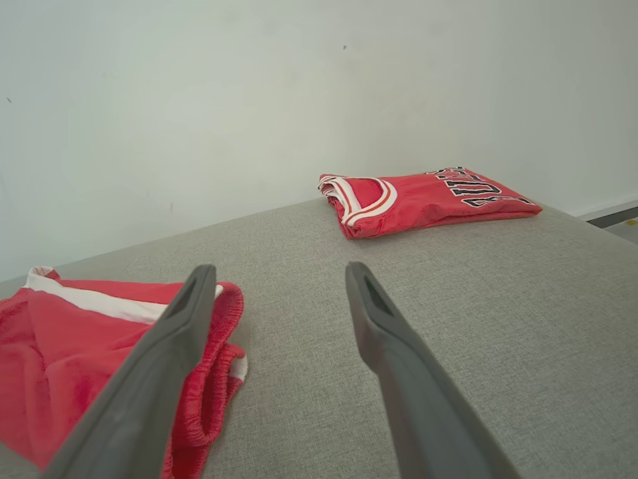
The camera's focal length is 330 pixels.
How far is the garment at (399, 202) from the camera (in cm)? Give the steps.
Physical span ≈ 21.2 cm
Edge pixels: (333, 206), (521, 196)
Span in pixels = √((521 − 333)² + (206 − 196)²) = 188 px
Depth = focal length × physical span ÷ span in pixels = 330 × 21.2 ÷ 188 = 37.2 cm
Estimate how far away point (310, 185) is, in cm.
67.3
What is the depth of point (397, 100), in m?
0.628
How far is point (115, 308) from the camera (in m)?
0.293
